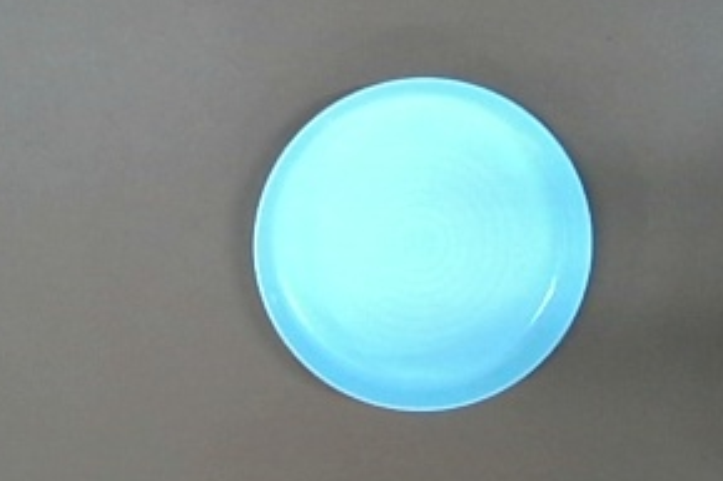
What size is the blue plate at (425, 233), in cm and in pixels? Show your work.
Actual size ≈ 18.5 cm
Opposite edges: (304, 363), (542, 125)
Size in the image = √((542 − 304)² + (363 − 125)²) = 337 px
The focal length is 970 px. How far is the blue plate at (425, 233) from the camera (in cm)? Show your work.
Depth = focal length × actual size / size in the image = 970 × 18.5 / 337 = 53.2 cm
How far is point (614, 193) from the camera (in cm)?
53.8
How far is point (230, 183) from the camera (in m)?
0.548
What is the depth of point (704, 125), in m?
0.531
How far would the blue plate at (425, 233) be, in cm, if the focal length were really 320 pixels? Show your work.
Depth = focal length × actual size / size in the image = 320 × 18.5 / 337 = 17.6 cm
